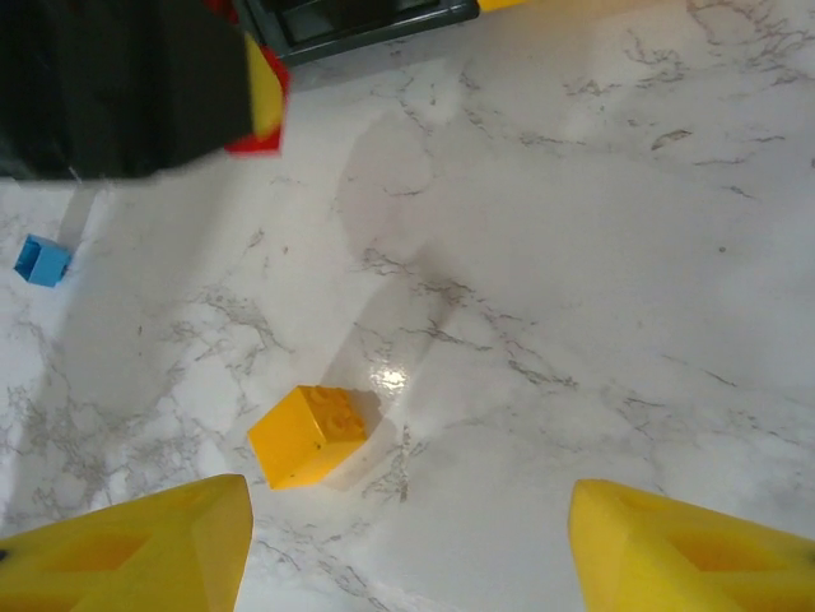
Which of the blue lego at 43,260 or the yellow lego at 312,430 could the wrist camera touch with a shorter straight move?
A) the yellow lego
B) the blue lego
A)
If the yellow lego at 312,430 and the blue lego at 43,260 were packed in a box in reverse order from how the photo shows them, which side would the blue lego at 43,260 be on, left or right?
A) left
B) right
B)
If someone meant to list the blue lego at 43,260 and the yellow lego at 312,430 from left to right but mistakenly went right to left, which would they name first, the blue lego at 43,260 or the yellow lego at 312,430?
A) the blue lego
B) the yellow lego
B)
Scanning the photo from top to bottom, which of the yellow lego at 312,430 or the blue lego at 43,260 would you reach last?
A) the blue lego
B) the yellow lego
B)
